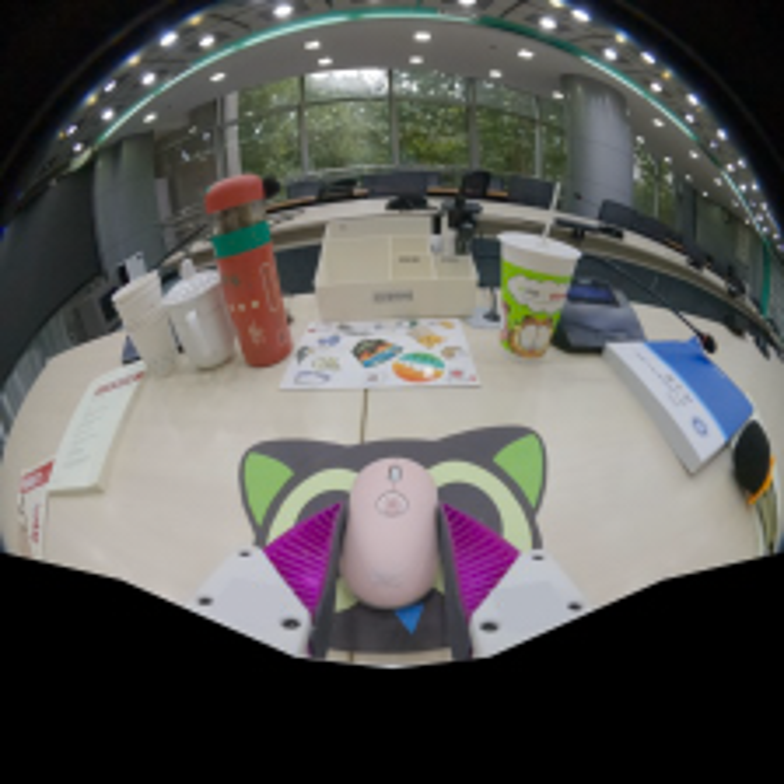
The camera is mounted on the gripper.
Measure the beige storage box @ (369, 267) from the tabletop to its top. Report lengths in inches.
It stands 4.4 in high.
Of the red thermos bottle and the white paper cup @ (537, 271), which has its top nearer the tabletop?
It's the white paper cup.
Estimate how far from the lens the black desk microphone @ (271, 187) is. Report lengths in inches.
12.5 in, roughly.
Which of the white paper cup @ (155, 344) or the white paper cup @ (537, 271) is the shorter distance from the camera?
The white paper cup @ (537, 271) is closer to the camera.
